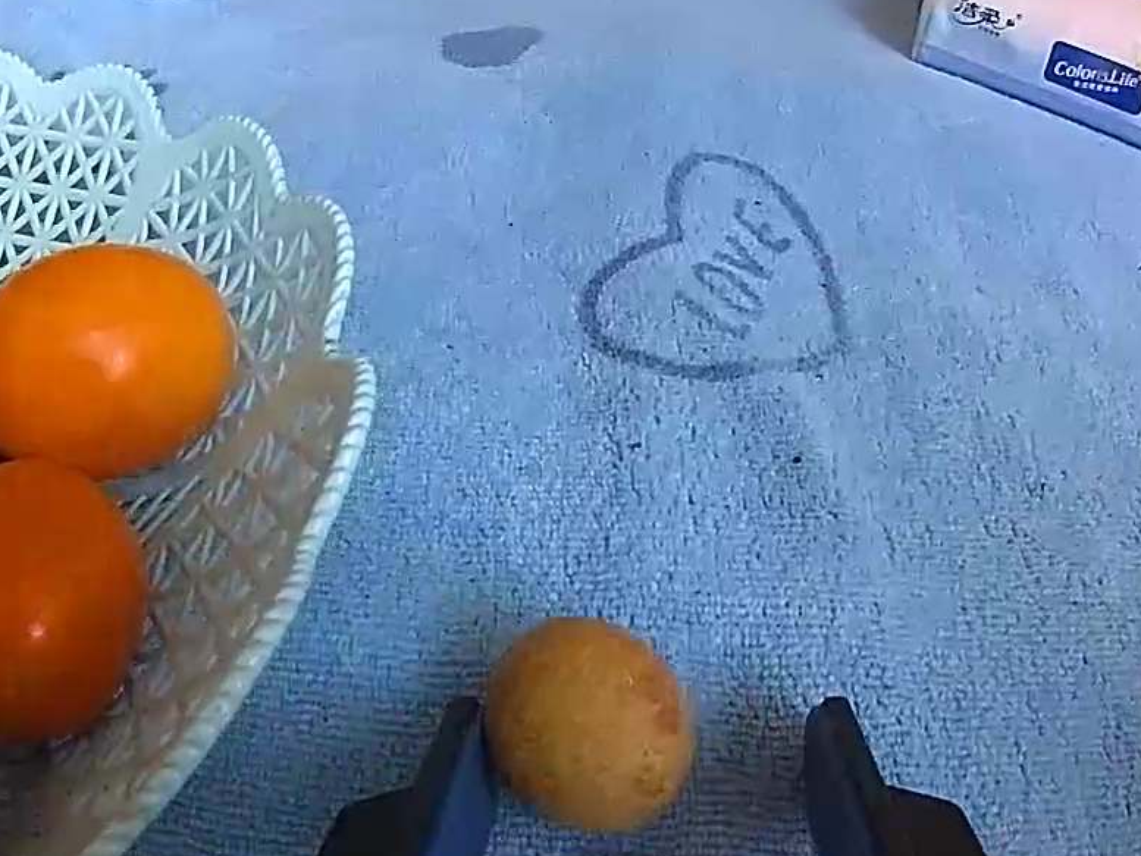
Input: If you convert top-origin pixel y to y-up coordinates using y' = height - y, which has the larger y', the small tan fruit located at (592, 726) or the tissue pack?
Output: the tissue pack
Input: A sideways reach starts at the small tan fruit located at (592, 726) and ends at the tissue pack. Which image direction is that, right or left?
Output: right
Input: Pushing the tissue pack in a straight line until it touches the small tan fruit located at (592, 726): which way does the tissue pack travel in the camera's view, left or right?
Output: left
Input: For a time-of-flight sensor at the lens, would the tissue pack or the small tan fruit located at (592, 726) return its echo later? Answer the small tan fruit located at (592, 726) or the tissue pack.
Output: the tissue pack
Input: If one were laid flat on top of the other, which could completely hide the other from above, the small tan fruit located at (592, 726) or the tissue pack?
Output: the tissue pack
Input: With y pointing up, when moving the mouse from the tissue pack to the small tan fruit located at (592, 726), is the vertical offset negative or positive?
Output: negative
